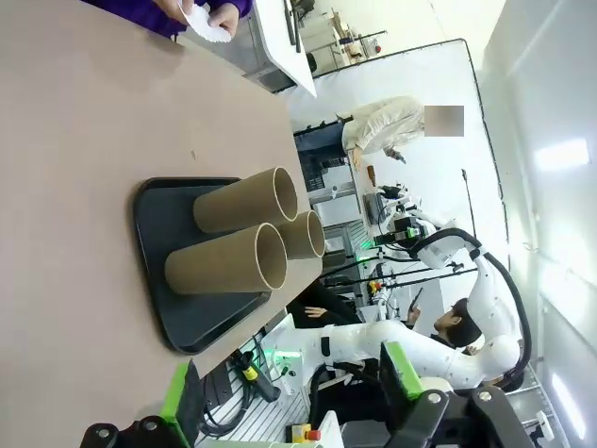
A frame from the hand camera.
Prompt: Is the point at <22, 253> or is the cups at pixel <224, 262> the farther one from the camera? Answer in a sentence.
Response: Of the point at <22, 253> and the cups at pixel <224, 262>, the more distant from the viewpoint is the cups at pixel <224, 262>.

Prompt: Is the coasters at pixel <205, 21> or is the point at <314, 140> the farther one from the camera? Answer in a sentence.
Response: Of the coasters at pixel <205, 21> and the point at <314, 140>, the more distant from the viewpoint is the point at <314, 140>.

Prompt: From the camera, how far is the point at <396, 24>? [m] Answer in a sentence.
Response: The point at <396, 24> has a depth from the camera of 3.702 m.

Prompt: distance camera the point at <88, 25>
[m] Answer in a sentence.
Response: In this image, the depth of the point at <88, 25> is roughly 0.349 m.

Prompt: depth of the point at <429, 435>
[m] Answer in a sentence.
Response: The point at <429, 435> is at a depth of 0.073 m.

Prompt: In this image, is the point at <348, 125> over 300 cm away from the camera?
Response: No.

